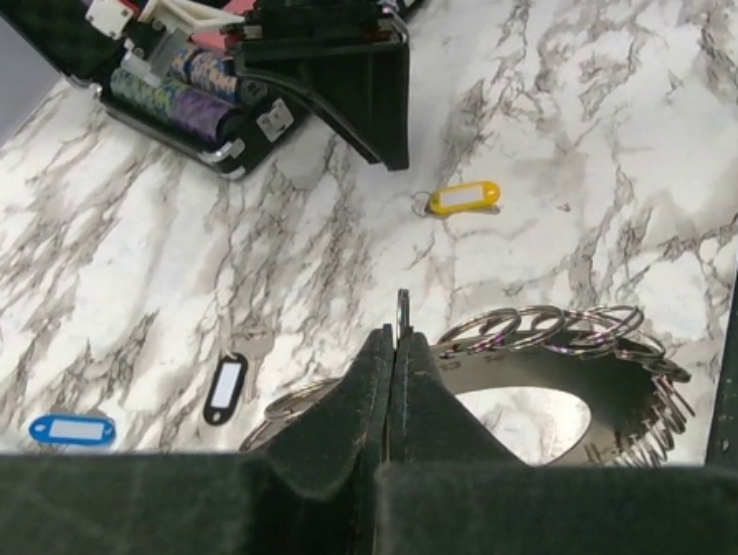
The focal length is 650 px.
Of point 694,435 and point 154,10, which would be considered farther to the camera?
point 154,10

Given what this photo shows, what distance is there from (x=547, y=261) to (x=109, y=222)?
0.375m

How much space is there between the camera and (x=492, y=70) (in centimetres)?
51.4

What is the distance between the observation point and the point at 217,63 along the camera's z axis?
0.565 metres

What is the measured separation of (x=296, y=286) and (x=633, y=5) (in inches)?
13.80

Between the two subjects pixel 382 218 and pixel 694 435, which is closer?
pixel 694 435

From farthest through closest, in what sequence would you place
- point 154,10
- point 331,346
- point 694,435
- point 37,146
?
point 37,146
point 331,346
point 154,10
point 694,435

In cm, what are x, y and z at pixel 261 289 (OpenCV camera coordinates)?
(-7.5, 0.9, 46.7)

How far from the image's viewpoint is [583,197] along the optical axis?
1.361 ft

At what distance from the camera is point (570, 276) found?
0.386m

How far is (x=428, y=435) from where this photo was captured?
0.285 feet

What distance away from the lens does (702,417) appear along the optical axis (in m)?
0.315

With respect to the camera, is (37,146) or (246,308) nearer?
(246,308)

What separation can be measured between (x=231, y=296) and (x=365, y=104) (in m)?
0.171

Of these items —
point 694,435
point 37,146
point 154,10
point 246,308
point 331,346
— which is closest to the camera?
point 694,435

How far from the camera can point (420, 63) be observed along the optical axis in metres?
0.549

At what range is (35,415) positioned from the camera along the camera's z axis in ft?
1.555

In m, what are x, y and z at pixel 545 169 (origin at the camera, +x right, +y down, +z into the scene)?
(0.123, -0.075, 0.438)

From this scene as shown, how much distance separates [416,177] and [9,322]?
1.134 feet

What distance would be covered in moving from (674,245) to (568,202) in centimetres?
7.4

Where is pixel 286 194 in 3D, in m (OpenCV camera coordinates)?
(-0.064, -0.065, 0.513)

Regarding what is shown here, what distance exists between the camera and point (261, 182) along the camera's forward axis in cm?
53.1

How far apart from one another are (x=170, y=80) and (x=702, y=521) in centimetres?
61.0
